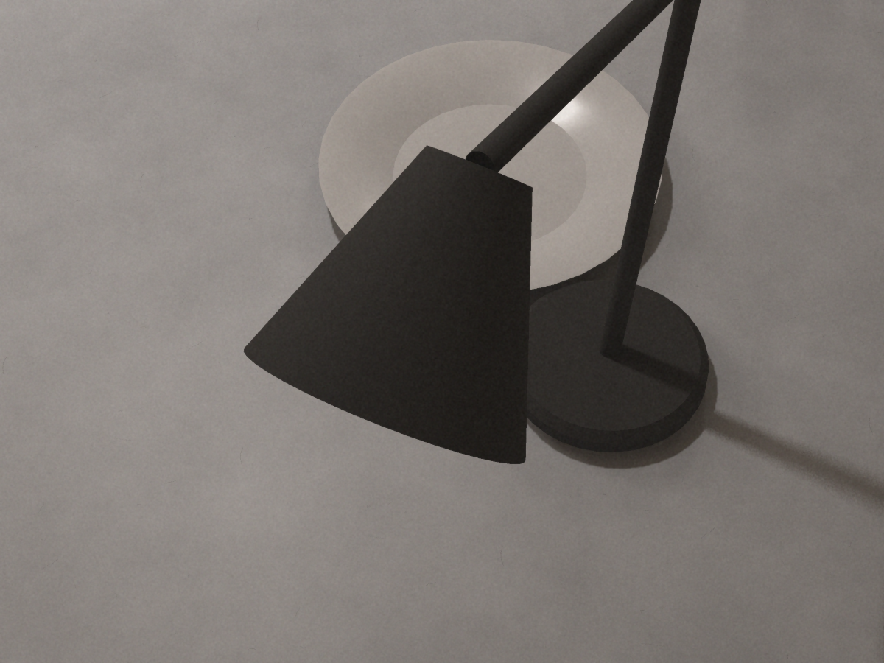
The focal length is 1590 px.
Could you figure out which of point x=544, y=391 and point x=314, y=34 is farther away? point x=314, y=34
Please tell me the depth of point x=544, y=355 as seen from the camera. 86.7 centimeters
Estimate the distance from the camera to point x=560, y=263. 91.1 centimeters
Tell me how far into the scene point x=50, y=191 sits, measured from the camera. 97.1 centimeters
